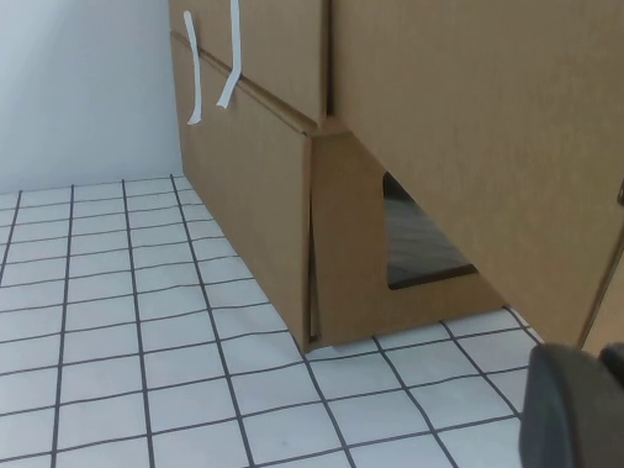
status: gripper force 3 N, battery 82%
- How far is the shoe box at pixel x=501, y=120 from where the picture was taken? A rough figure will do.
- About 25 cm.
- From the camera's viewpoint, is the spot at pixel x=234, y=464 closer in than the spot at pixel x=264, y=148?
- Yes.
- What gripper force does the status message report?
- 3 N
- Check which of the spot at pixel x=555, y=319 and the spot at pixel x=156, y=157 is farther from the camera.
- The spot at pixel x=156, y=157.
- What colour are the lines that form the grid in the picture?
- Black
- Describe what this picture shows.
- Brown cardboard structures, one with a dark cut-out opening, stand on a white surface marked with a black grid, with part of a dark gripper at the lower right.
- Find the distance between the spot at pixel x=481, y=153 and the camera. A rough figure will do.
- About 27 cm.
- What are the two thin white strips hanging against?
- The brown cardboard
